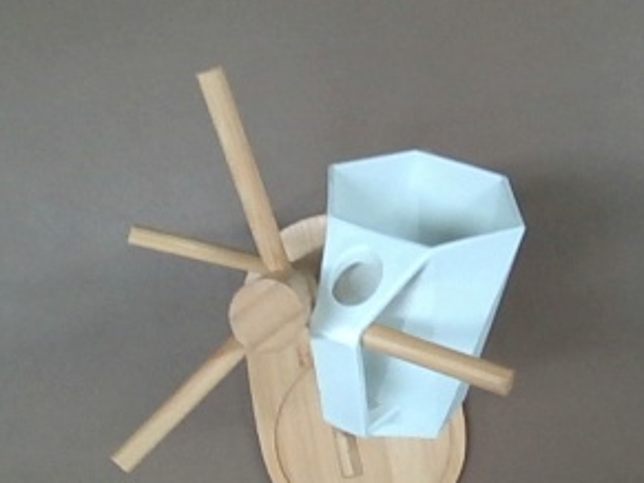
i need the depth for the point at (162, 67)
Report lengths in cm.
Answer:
~58.0 cm
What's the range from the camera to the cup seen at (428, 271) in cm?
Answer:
~31.9 cm
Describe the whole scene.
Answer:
A light wooden rack with a rounded base and several pegs sticking out stands on a plain grey-brown surface. A pale bluish-white cup with flat, faceted sides and an open top is on the right side of the rack, next to one of its pegs. Nothing else is in view.
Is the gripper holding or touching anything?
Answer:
No gripper fingers are visible in the photo, and nothing is seen being held.
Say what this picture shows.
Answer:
A pale, angular cup and a wooden rack with pegs are seen from above against a plain grey-brown background.
